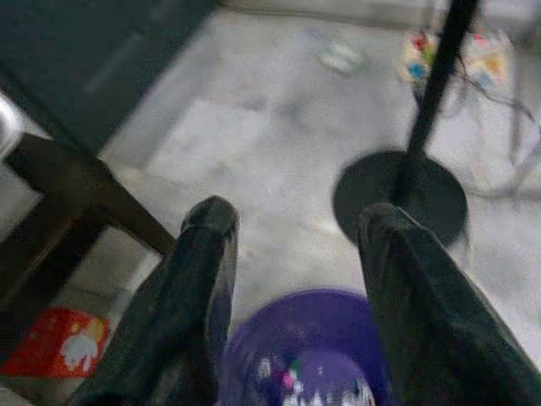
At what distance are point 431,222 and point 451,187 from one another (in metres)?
0.096

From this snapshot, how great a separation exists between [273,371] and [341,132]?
22.75 inches

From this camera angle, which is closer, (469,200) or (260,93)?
(469,200)

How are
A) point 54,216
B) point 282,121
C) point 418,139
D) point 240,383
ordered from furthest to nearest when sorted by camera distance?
point 282,121, point 418,139, point 240,383, point 54,216

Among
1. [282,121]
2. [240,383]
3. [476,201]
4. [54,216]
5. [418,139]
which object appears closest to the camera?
[54,216]

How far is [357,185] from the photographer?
31.18 inches

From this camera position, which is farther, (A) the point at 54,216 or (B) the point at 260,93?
(B) the point at 260,93

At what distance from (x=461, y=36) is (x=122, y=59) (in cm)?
82.2

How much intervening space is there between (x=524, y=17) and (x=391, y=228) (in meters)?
1.123

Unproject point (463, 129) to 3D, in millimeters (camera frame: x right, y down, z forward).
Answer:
(465, -169, 824)

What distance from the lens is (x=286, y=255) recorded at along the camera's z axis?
762 millimetres

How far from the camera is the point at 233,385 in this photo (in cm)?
43.6

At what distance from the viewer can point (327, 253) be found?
0.752m

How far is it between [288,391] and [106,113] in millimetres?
806

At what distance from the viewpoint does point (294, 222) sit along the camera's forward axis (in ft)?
2.607

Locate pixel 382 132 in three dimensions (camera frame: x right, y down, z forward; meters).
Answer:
(0.283, -0.170, 0.863)

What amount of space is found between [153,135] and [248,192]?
33.7 centimetres

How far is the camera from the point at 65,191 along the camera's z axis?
15.29 inches

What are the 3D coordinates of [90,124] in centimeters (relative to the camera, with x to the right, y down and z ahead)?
(-46.7, -19.7, 89.8)

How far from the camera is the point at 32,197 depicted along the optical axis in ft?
1.221

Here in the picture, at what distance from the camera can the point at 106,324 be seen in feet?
2.348

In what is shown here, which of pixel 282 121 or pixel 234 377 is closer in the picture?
pixel 234 377

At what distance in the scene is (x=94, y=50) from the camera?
84.9cm
